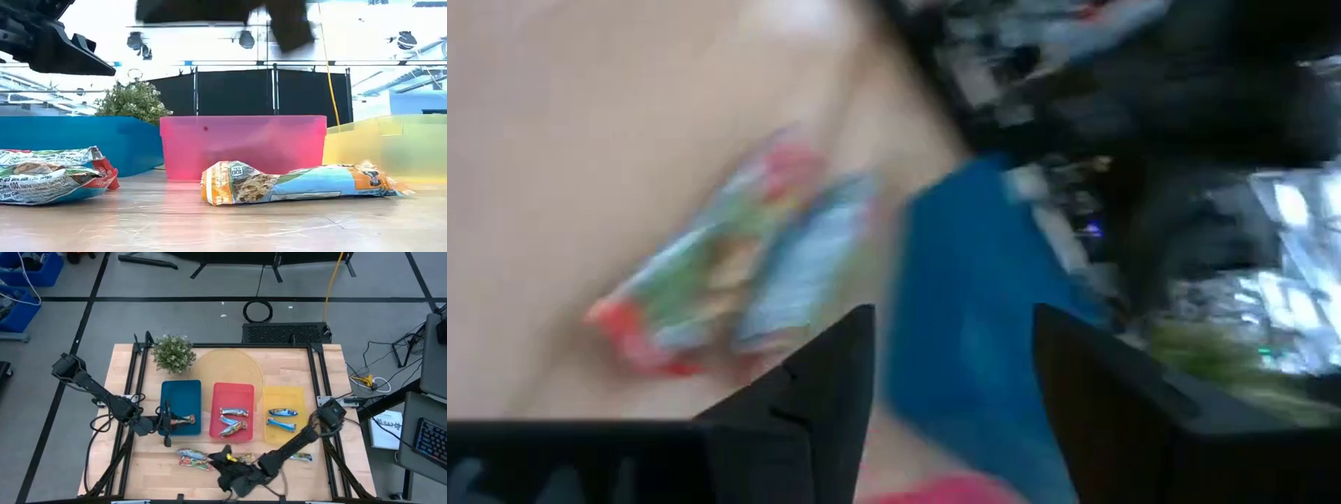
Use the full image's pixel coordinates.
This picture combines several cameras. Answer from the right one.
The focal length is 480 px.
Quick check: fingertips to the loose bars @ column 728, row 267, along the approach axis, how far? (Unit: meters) Approx. 0.06 meters.
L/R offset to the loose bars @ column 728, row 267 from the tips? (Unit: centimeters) 8 centimeters to the left, roughly.
